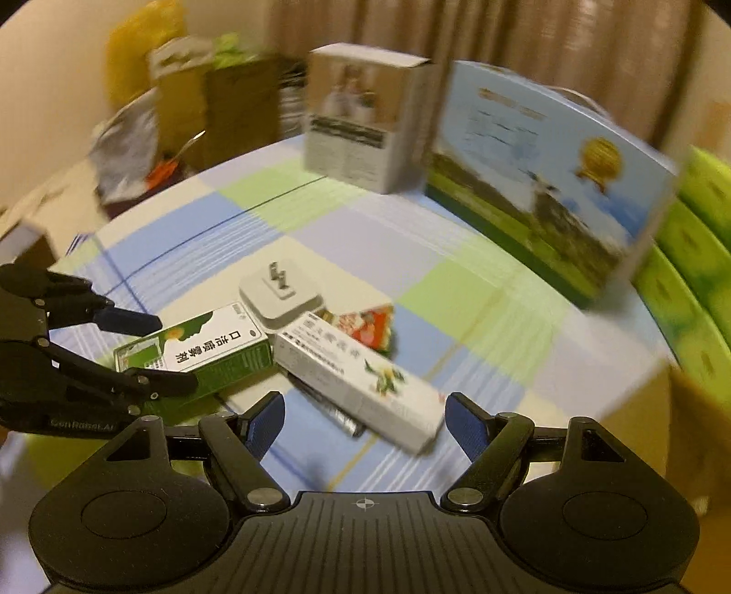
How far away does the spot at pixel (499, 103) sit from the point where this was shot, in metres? 0.306 m
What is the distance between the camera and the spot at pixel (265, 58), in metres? 0.956 m
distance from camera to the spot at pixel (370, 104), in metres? 0.356 m
